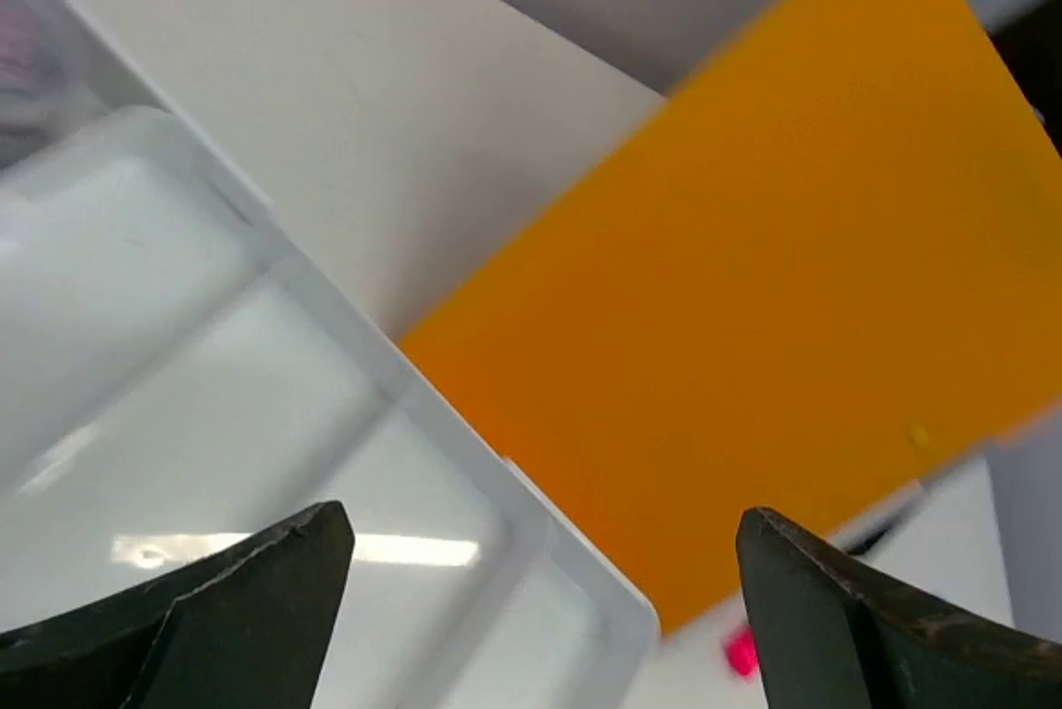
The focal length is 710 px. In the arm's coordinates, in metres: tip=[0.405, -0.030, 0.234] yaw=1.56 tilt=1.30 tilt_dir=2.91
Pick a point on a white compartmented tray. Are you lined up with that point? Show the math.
White compartmented tray: at (194, 388)
Going straight down, the gripper lands at: (254, 606)
Gap right in the picture ≈ -0.039 m
Gap up in the picture ≈ 0.090 m
Picture right, in the arm's axes = (cos(yaw), sin(yaw)) = (cos(1.56), sin(1.56)) = (0.011, 1.000)
Picture up, in the arm's axes = (-sin(yaw), cos(yaw)) = (-1.000, 0.011)
Move = gap right × picture right + gap up × picture up = -0.039 × (0.011, 1.000) + 0.090 × (-1.000, 0.011) = (-0.090, -0.038) m
Target = tip + move = (0.405, -0.030) + (-0.090, -0.038) = (0.315, -0.068) m
Distance to move = √((-0.090)² + (-0.038)²) = 0.098 m
Lined up (within 0.02 m)? 0.098 ≥ 0.02, so no
